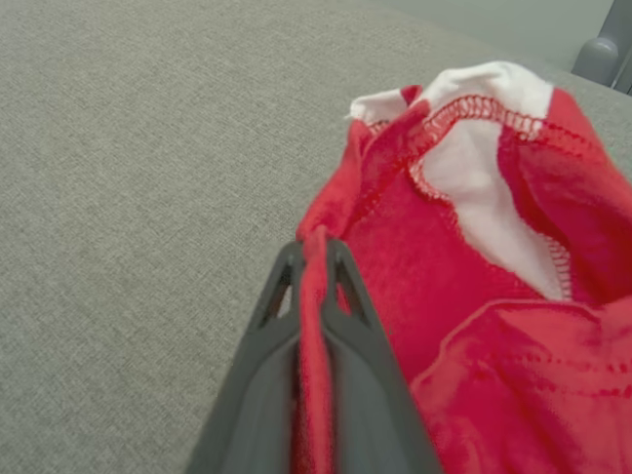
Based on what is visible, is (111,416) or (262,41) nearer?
(111,416)

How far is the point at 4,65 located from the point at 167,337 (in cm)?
24.8

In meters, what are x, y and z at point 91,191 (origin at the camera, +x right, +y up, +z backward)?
(-0.112, 0.023, -0.236)

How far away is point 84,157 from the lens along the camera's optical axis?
250mm

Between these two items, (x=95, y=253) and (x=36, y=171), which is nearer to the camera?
(x=95, y=253)

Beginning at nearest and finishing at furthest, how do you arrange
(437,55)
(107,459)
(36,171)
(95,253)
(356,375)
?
(356,375), (107,459), (95,253), (36,171), (437,55)

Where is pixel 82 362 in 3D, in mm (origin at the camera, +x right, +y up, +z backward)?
(-91, -49, -186)

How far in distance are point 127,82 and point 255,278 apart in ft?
0.549

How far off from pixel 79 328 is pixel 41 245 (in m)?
0.052

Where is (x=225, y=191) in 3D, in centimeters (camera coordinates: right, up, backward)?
(-4.4, 2.2, -23.2)

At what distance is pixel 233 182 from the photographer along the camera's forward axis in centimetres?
23.5

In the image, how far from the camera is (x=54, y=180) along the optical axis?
0.242m

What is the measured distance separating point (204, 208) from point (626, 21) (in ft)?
1.691

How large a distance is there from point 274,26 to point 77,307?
0.227 m

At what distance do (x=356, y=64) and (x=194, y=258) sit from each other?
0.164 m

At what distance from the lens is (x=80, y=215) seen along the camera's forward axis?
22.7cm

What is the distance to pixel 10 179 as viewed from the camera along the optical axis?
244 mm

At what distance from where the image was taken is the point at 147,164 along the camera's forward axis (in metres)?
0.245

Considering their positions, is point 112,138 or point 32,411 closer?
point 32,411

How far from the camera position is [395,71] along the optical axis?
0.292 meters

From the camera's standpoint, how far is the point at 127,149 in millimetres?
252

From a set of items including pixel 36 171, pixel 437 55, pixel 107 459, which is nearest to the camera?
pixel 107 459

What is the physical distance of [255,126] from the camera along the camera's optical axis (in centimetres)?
25.9
